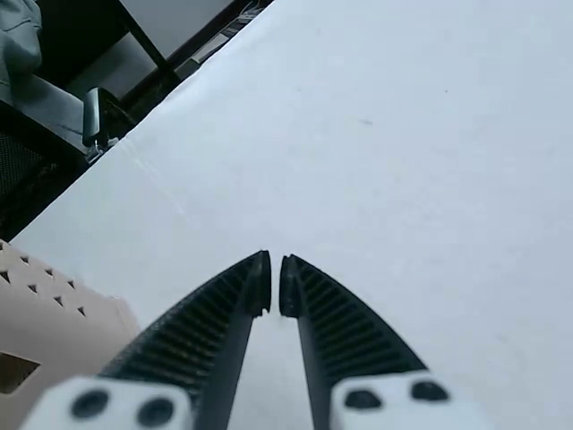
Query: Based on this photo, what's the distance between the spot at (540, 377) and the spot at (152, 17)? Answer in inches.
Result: Roughly 85.5 inches in a straight line.
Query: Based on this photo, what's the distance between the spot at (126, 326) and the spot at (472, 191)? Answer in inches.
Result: Roughly 8.8 inches in a straight line.
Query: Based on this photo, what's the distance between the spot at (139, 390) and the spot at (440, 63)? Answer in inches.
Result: Roughly 11.1 inches in a straight line.
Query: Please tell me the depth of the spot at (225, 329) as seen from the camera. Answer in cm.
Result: Roughly 10.0 centimetres from the viewpoint.
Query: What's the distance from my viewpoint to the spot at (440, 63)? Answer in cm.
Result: About 28.5 centimetres from the camera.
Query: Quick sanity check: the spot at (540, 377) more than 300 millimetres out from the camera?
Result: nope
